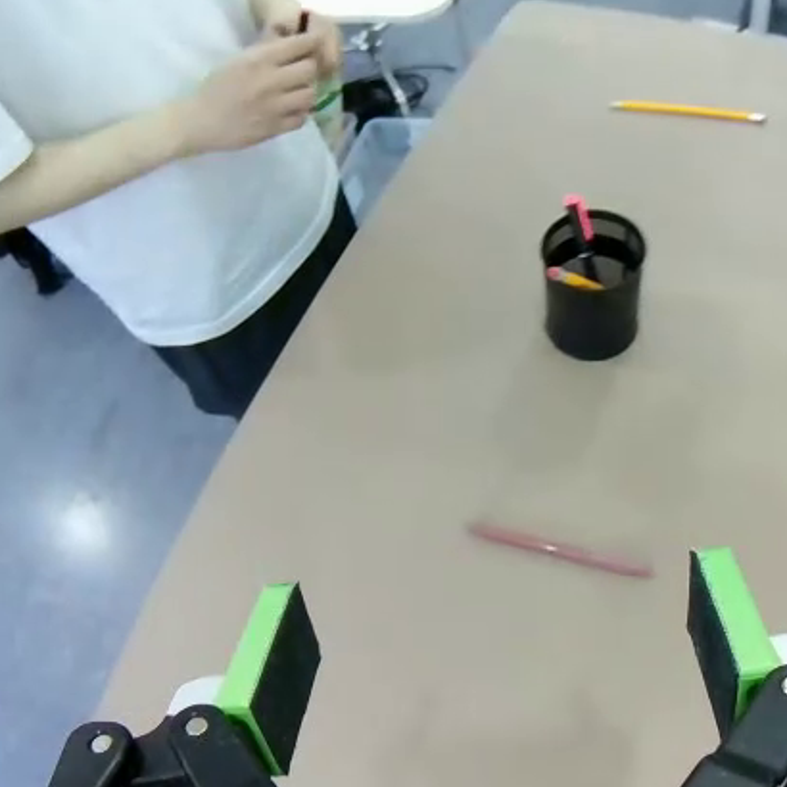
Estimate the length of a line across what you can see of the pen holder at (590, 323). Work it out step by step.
True size: about 12.5 cm
Opposite edges: (594, 210), (594, 359)
Apparent size = 359 - 210 = 149 px
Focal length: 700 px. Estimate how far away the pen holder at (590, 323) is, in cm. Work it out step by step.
Distance = focal length * true size / apparent size = 700 * 12.5 / 149 = 58.7 cm
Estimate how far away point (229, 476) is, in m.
0.574
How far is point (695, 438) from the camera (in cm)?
54.7
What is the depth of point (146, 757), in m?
0.092
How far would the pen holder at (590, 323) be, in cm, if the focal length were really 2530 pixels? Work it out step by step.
Distance = focal length * true size / apparent size = 2530 * 12.5 / 149 = 212.2 cm
